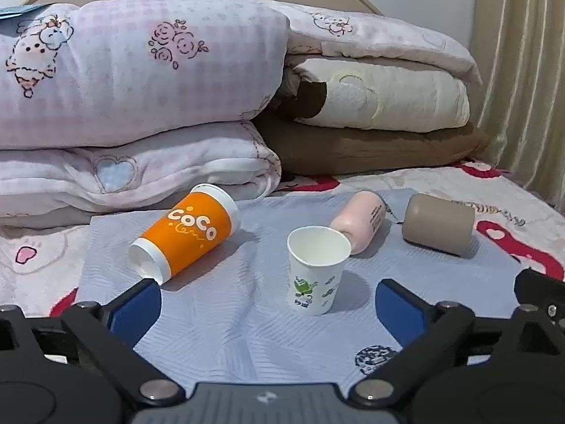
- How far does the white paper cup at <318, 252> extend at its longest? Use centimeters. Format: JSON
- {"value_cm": 9.8}
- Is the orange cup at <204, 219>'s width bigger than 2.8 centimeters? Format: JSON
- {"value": true}
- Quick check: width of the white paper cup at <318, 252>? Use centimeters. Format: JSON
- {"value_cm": 5.3}
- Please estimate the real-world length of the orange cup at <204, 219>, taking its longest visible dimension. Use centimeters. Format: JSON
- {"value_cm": 15.1}
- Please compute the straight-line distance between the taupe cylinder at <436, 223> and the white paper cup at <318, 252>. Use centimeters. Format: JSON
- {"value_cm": 21.0}
